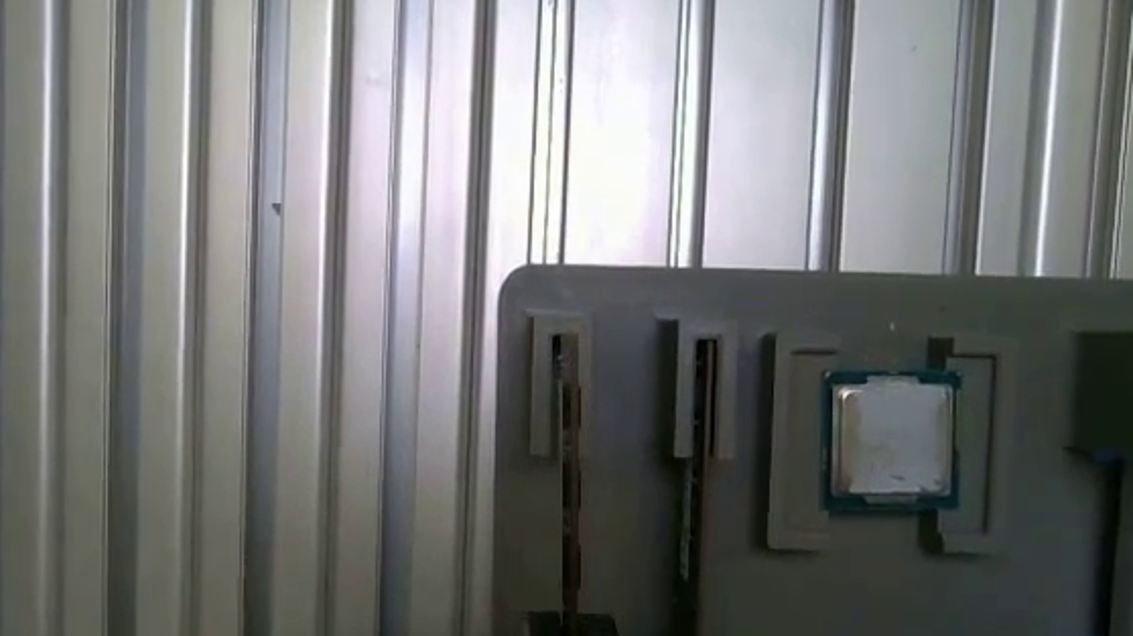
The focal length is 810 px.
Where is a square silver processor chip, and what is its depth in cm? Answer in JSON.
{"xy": [890, 421], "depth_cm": 20.8}
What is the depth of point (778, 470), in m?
0.212
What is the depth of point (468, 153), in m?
0.224
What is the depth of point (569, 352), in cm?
20.4
